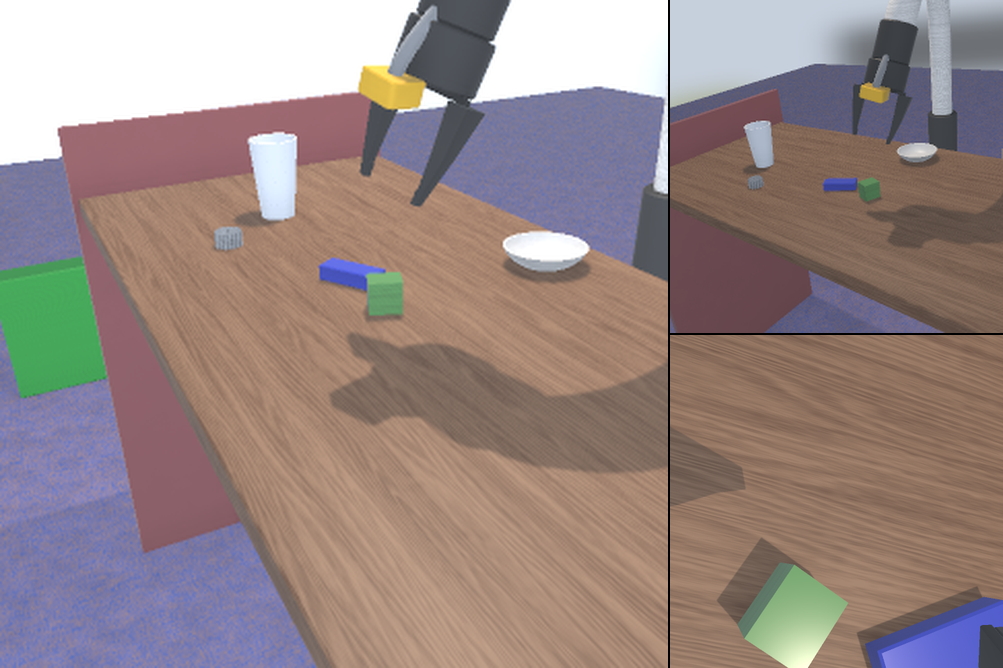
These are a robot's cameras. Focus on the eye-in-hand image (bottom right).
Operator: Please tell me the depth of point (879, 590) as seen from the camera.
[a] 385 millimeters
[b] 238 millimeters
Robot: [b] 238 millimeters
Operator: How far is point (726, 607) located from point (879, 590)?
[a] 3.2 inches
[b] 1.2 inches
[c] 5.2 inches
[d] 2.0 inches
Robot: [a] 3.2 inches
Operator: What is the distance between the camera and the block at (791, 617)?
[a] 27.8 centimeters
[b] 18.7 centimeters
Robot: [b] 18.7 centimeters
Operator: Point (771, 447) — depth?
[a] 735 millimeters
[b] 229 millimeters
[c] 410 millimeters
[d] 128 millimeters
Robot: [b] 229 millimeters
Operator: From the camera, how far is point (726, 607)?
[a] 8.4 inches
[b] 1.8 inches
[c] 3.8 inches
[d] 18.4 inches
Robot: [a] 8.4 inches
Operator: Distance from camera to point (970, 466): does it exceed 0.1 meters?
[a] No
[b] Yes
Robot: [b] Yes
